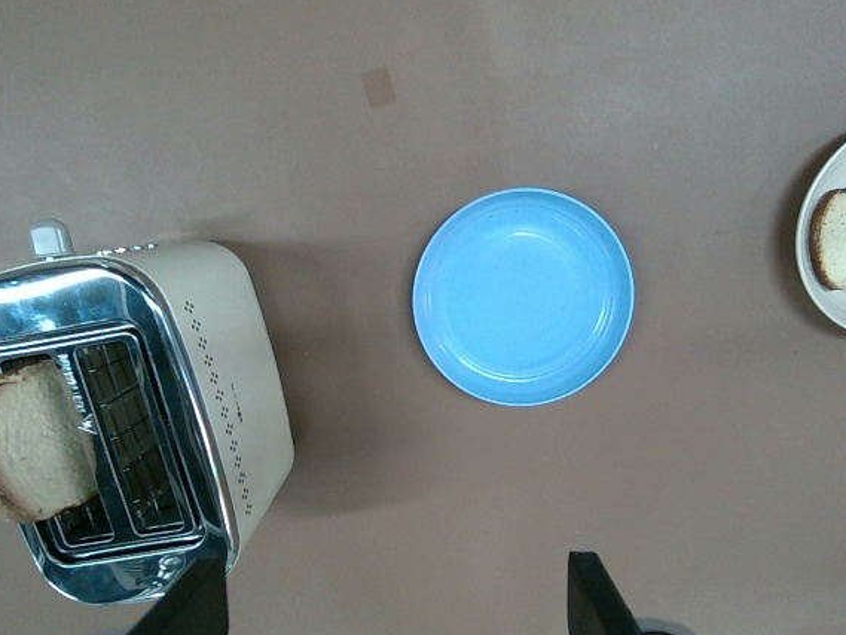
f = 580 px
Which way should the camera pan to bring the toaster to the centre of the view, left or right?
left
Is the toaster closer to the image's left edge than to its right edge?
yes
